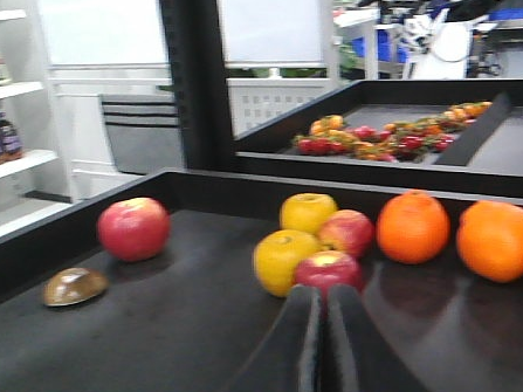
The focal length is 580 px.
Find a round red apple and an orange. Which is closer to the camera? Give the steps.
Round red apple: pixel (132, 228), depth ~ 79.4 cm
Orange: pixel (413, 220), depth ~ 72.0 cm
Comparison: 72.0 < 79.4
Closer: orange
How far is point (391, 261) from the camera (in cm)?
76.8
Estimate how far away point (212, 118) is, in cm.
101.1
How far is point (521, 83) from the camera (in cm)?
147.5
